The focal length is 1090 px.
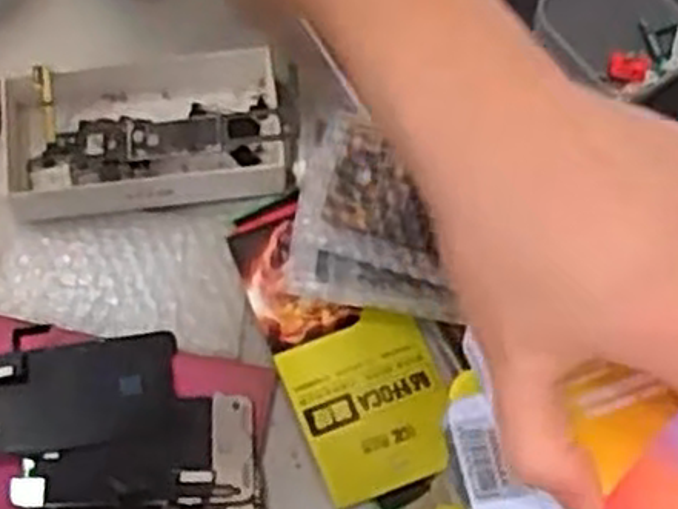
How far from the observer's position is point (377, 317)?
69.5cm

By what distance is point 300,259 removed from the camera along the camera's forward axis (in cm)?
66.2

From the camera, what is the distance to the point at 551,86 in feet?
1.085

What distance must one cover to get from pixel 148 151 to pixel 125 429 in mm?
185

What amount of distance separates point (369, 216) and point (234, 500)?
7.36 inches

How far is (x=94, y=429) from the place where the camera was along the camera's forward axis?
63.8cm

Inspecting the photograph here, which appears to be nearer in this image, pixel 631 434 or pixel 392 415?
pixel 631 434

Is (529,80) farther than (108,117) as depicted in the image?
No

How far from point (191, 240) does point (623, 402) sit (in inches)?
15.67

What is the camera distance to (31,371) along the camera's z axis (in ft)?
2.130

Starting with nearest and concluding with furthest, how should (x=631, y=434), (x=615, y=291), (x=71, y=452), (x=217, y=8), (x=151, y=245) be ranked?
(x=615, y=291), (x=631, y=434), (x=71, y=452), (x=151, y=245), (x=217, y=8)

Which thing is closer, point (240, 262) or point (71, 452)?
point (71, 452)

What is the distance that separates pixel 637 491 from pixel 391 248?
322 millimetres

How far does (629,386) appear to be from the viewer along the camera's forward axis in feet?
1.167

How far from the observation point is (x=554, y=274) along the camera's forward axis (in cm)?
31.3

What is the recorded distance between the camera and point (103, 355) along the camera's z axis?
660mm

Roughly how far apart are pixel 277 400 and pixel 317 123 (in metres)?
0.186

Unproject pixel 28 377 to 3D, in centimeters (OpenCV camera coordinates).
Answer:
(-18.9, 7.5, 64.6)

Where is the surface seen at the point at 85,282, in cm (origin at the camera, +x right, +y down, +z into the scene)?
(-16.4, 1.8, 69.4)

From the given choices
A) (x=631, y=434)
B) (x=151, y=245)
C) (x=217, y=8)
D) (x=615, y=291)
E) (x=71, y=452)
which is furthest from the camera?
(x=217, y=8)

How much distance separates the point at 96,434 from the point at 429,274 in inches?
8.65

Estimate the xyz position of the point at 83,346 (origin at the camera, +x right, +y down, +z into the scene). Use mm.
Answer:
(-158, 57, 660)

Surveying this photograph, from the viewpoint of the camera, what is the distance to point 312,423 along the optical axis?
2.198 feet
